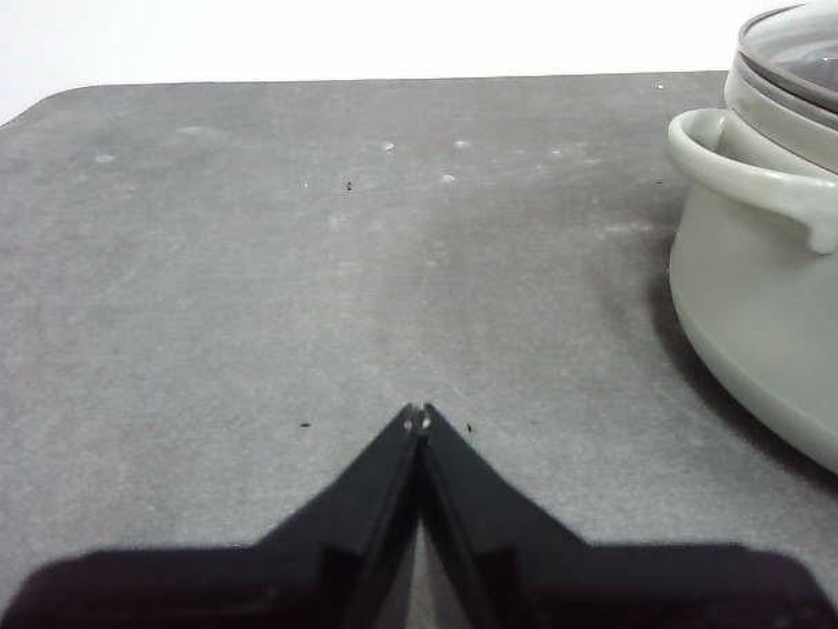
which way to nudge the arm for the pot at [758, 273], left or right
right
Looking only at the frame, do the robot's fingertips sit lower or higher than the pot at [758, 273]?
lower
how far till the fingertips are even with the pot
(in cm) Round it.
11 centimeters
